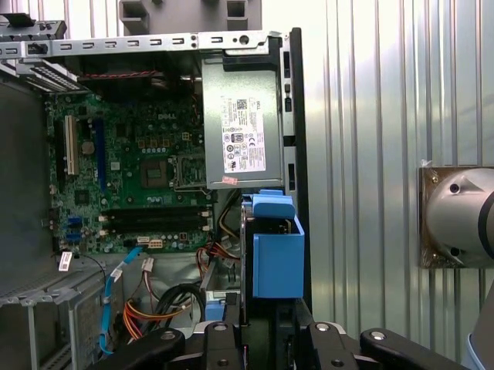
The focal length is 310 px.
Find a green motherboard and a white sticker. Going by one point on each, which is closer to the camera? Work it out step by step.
Green motherboard: pixel (127, 165), depth: about 45.2 cm
White sticker: pixel (242, 122), depth: about 31.3 cm
Comparison: 31.3 < 45.2
Closer to the camera: white sticker
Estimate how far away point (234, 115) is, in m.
0.313
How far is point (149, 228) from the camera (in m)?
0.450
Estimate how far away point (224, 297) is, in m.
0.310
